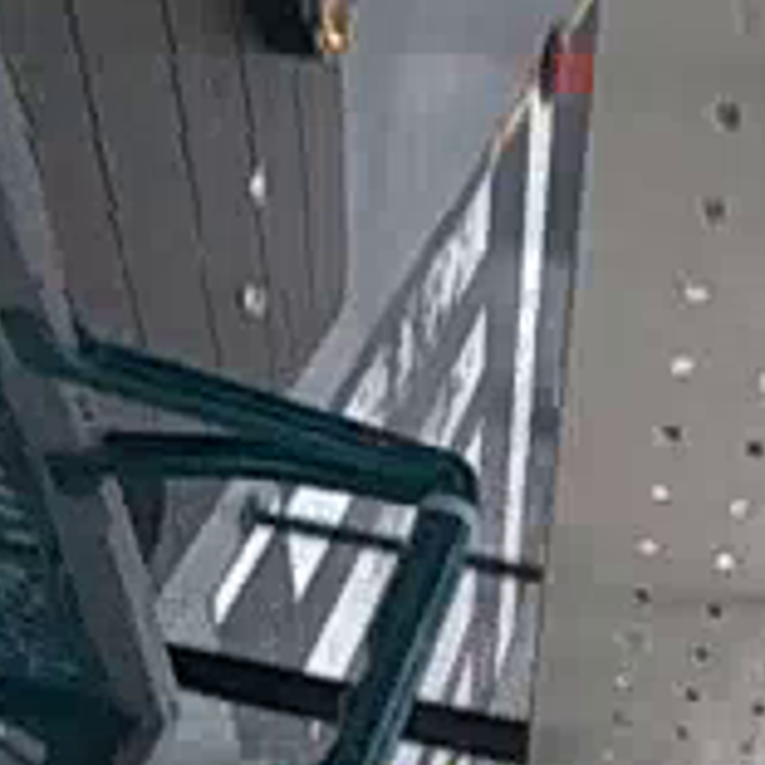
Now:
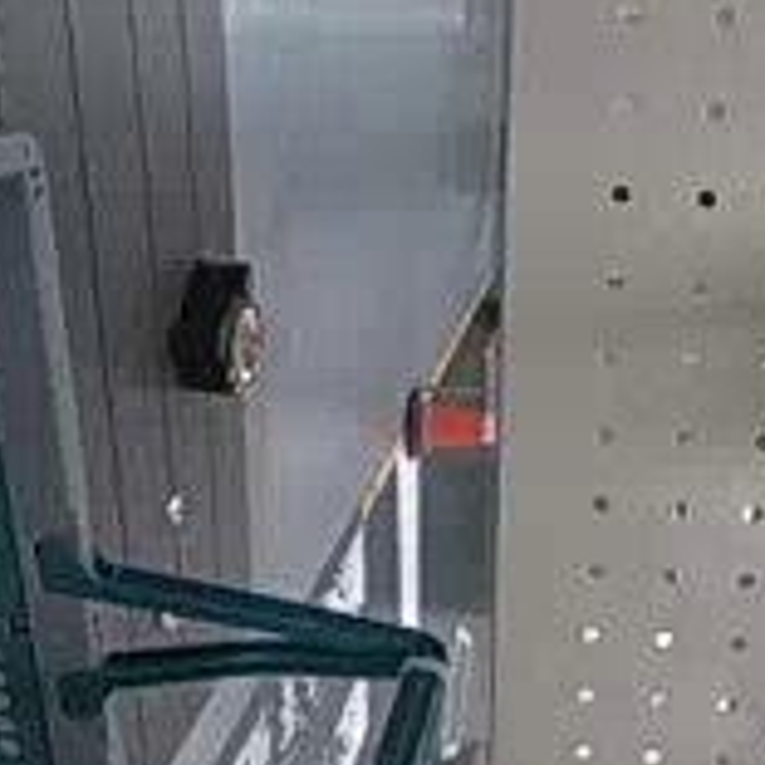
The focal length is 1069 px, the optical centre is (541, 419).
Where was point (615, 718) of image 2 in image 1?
[688, 520]
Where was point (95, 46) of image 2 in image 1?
out of view
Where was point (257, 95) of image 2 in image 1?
out of view
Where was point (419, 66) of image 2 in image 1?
out of view
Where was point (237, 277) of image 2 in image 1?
out of view
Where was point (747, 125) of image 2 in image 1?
out of view
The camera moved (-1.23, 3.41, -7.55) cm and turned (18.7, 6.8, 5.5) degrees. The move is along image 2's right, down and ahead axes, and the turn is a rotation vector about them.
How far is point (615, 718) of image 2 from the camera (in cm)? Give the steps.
Same point in image 1: (688, 520)
Lens distortion: small
Corrected for the turn = (688, 520) rotated by (-18.7, -6.8, -5.5) degrees = (594, 884)
Disparity in y = 884 - 718 = 166 px
Pixels from centre = 884 - 419 = 465 px
Depth = (focal length · move down - pixels from centre · move ahead) / disparity = (1069 · 3.41 - 465 · (-7.55)) / 166 = (3645.29 - (-3510.75)) / 166 = 7156.04 / 166 = 43.1 cm
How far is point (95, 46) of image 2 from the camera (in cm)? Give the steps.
Same point in image 1: out of view, so can't triangulate
Depth ≈ 62.1 cm
